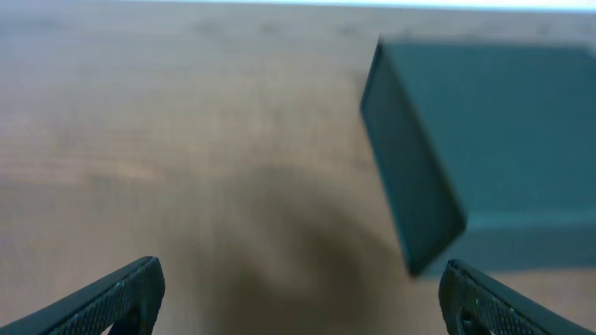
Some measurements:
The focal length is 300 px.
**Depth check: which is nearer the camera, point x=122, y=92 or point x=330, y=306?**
point x=330, y=306

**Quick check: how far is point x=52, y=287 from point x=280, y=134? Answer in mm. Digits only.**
204

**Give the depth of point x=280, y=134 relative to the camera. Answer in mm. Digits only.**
293

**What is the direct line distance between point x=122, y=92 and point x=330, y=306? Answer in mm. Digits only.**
288

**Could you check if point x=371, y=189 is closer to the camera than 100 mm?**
no

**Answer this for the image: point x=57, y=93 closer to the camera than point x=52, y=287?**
no

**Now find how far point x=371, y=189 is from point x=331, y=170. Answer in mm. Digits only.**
38

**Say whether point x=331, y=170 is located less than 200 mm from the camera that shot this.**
no

